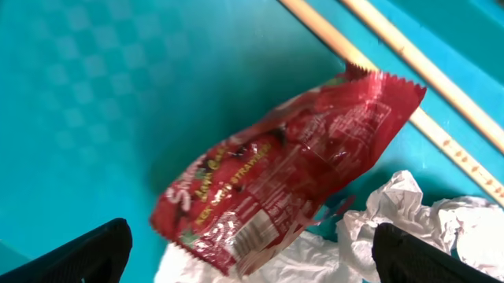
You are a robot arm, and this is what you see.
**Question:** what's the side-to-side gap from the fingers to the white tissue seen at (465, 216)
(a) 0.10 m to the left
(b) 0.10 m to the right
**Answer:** (b)

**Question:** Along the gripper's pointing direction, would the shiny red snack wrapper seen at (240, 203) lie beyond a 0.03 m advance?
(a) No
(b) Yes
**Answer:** (a)

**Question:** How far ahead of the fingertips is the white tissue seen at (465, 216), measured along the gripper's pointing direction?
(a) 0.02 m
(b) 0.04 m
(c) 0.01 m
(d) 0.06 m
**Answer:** (a)

